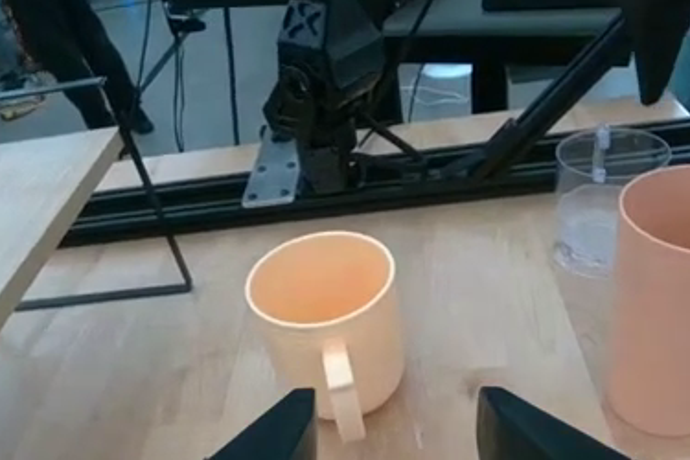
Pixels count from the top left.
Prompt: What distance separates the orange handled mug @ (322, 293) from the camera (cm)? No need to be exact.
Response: Roughly 38 centimetres from the viewpoint.

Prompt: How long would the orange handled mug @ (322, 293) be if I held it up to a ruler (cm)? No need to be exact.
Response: Best guess, 11 centimetres.

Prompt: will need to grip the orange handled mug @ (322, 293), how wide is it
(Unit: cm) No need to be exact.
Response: Roughly 8 centimetres.

